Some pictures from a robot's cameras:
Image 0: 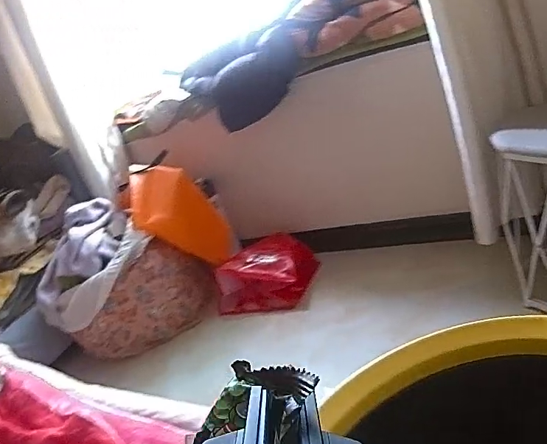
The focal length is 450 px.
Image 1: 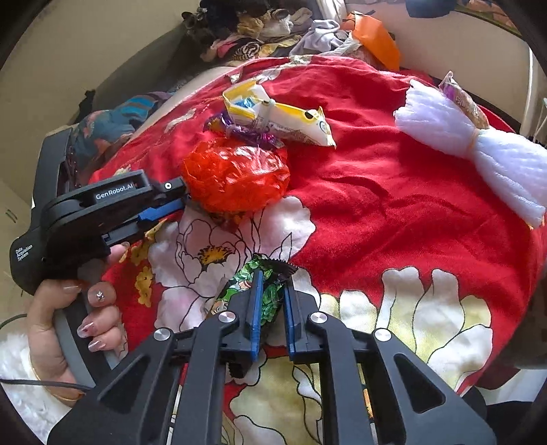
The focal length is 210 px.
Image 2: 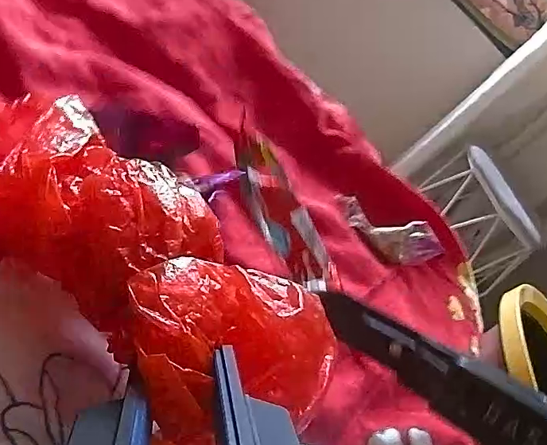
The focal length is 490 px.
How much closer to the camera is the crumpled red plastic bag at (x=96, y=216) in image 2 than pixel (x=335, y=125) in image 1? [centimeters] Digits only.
7
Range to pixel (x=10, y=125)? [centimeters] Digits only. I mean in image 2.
13
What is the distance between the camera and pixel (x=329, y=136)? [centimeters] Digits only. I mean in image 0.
145
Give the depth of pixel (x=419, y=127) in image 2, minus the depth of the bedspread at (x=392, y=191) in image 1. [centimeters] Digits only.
140
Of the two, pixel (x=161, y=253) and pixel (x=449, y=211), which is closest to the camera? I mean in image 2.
pixel (x=161, y=253)
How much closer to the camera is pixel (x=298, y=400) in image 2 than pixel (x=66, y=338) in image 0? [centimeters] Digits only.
156
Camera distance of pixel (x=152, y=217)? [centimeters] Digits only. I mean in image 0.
150
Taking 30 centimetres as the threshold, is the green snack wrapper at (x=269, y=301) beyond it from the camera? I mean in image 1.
no
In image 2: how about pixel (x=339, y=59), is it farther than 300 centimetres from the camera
no
